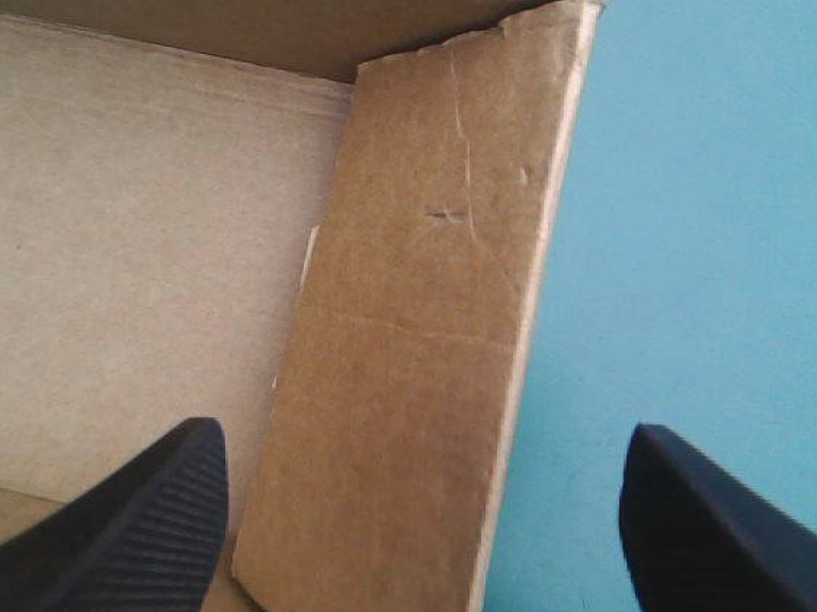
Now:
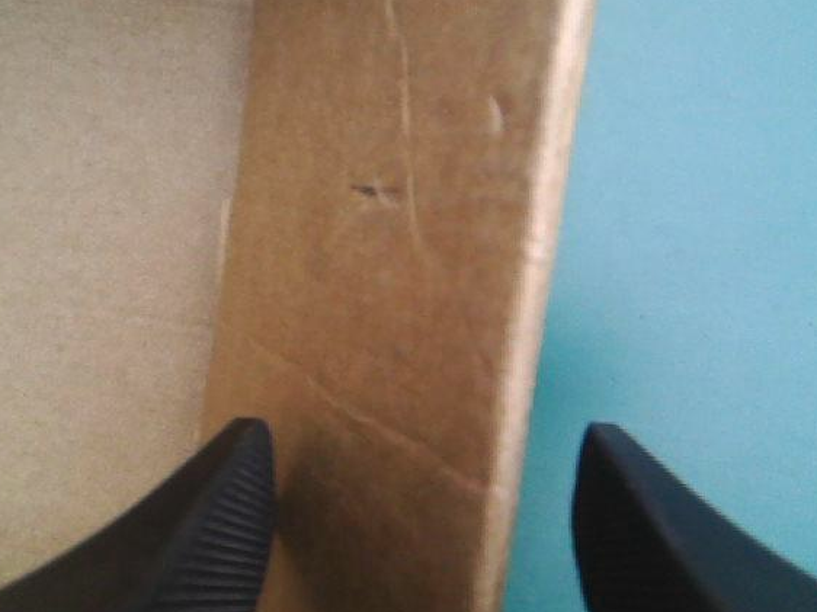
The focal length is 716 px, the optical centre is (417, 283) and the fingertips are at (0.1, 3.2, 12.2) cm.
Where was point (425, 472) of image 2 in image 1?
[477, 349]
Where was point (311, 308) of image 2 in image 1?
[392, 283]
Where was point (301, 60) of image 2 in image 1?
[389, 146]
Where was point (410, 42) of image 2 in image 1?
[472, 141]
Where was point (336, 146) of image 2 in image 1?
[416, 192]
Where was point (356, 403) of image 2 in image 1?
[428, 328]
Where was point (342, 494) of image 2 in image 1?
[416, 379]
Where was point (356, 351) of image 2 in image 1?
[428, 300]
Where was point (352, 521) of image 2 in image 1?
[425, 389]
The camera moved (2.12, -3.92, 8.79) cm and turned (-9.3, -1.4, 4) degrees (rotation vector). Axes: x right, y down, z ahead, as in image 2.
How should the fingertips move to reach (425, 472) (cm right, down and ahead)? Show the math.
Match in image 1: (477, 349)
Lens distortion: small
Without the rotation = (477, 349) rotated by (9.3, 1.4, -4) degrees = (495, 228)
Shift in y = 228 - 472 = -244 px
Pixels from centre = 228 - 283 = -55 px
Depth = (focal length × move down - pixels from centre × move ahead) / shift = (716 × (-3.92) - (-55) × 8.79) / (-244) = (-2806.72 - (-483.45)) / (-244) = -2323.27 / (-244) = 9.5 cm
Right of the camera = (x - centre x) × depth / focal length = (425 - 417) × 9.5 / 716 = 0.1 cm
Down from the camera = (y - centre y) × depth / focal length = (472 - 283) × 9.5 / 716 = 2.5 cm
Offset = (right, down, depth) - fingertips = (0.1, 2.5, 9.5) - (0.1, 3.2, 12.2) = (0.0, -0.7, -2.7) cm
Between the fingers? maybe
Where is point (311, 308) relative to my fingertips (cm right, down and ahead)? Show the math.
Match in image 1: (392, 283)
Lens distortion: small
Without the rotation = (392, 283) rotated by (9.3, 1.4, -4) degrees = (405, 167)
Shift in y = 167 - 308 = -141 px
Pixels from centre = 167 - 283 = -116 px
Depth = (focal length × move down - pixels from centre × move ahead) / shift = (716 × (-3.92) - (-116) × 8.79) / (-141) = (-2806.72 - (-1019.64)) / (-141) = -1787.08 / (-141) = 12.7 cm
Right of the camera = (x - centre x) × depth / focal length = (311 - 417) × 12.7 / 716 = -1.9 cm
Down from the camera = (y - centre y) × depth / focal length = (308 - 283) × 12.7 / 716 = 0.4 cm
Offset = (right, down, depth) - fingertips = (-1.9, 0.4, 12.7) - (0.1, 3.2, 12.2) = (-2.0, -2.8, 0.5) cm
Between the fingers? no
